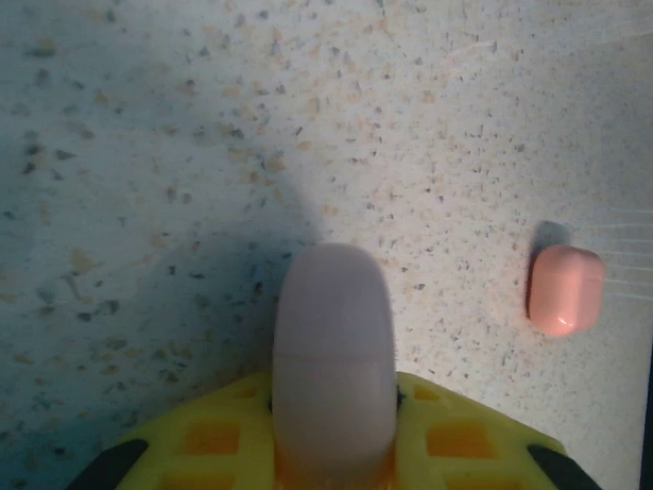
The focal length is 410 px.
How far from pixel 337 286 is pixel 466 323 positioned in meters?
0.110

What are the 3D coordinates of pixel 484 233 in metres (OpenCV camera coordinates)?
(0.064, -0.005, 0.167)

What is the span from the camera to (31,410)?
2.61 inches

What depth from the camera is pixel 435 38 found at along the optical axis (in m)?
0.134

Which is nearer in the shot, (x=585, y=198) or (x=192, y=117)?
(x=192, y=117)

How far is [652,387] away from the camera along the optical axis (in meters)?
0.507

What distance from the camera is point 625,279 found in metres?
0.345

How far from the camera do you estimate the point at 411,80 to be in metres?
0.127

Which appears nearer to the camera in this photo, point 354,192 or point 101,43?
point 101,43

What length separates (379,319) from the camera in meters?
0.070

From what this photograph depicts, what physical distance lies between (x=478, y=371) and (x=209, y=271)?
0.132m

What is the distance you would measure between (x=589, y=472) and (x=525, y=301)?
0.212 m

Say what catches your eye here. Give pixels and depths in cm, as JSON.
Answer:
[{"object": "pale pink charging case", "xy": [334, 352], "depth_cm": 6.5}]

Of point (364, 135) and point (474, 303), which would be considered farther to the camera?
point (474, 303)

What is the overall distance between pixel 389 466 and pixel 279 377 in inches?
0.94

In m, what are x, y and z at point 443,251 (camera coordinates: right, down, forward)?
(0.042, 0.002, 0.147)

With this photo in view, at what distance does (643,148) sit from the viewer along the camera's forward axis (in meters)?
0.356

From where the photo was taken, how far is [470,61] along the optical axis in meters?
0.150
